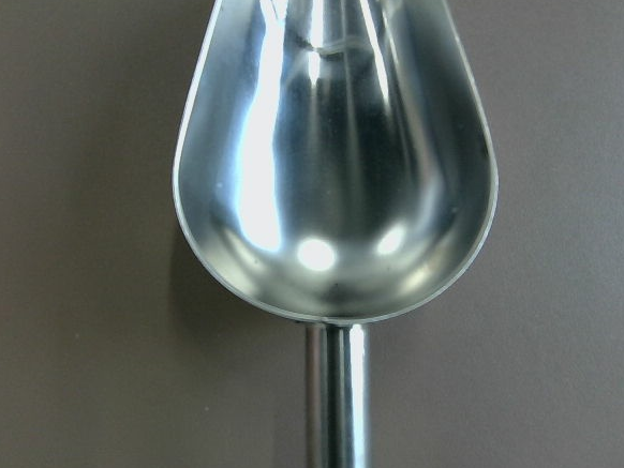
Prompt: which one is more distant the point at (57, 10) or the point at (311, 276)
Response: the point at (57, 10)

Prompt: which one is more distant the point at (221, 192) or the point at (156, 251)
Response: the point at (156, 251)

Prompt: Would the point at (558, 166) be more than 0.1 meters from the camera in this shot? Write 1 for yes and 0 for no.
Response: 1

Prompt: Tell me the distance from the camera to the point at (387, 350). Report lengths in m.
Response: I'd say 0.186 meters.

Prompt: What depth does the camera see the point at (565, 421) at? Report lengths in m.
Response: Looks like 0.184 meters.

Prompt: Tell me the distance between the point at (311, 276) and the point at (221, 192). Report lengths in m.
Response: About 0.039 meters apart.

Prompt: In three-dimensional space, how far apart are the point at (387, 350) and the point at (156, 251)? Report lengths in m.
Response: They're about 0.096 meters apart.

